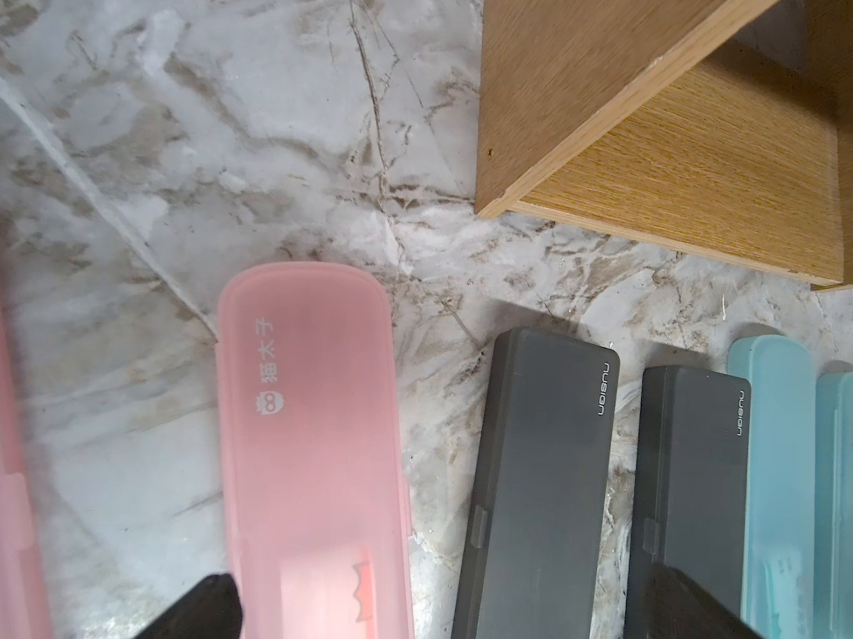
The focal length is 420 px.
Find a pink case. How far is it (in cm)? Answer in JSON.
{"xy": [305, 360], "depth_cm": 18.2}
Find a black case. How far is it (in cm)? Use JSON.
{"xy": [531, 553], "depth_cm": 20.9}
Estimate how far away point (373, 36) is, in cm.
22.1
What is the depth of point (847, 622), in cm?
31.8
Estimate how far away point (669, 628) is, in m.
0.085
